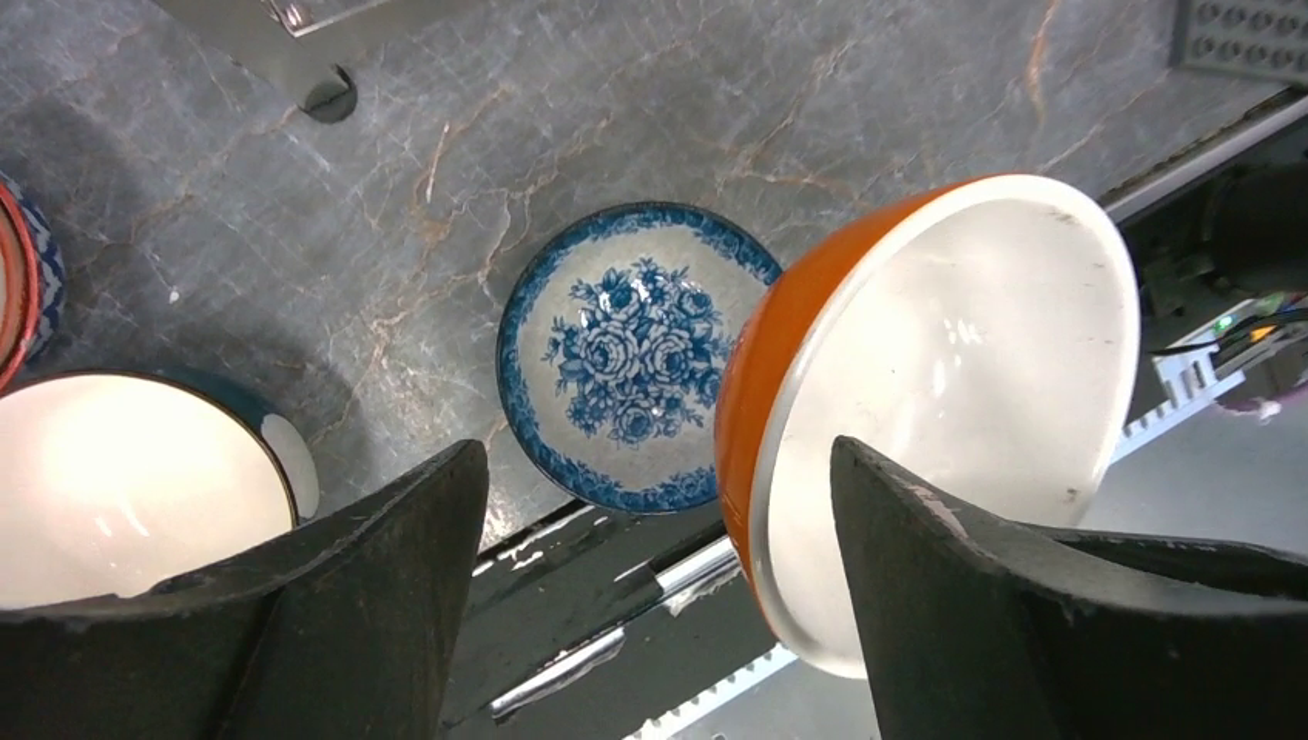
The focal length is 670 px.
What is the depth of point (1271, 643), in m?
0.044
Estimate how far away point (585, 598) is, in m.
0.316
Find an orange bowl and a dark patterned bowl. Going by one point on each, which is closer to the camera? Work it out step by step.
Orange bowl: pixel (938, 343), depth ≈ 18.3 cm
Dark patterned bowl: pixel (637, 292), depth ≈ 29.0 cm
Depths: 18.3 < 29.0
Answer: orange bowl
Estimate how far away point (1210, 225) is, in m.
0.335
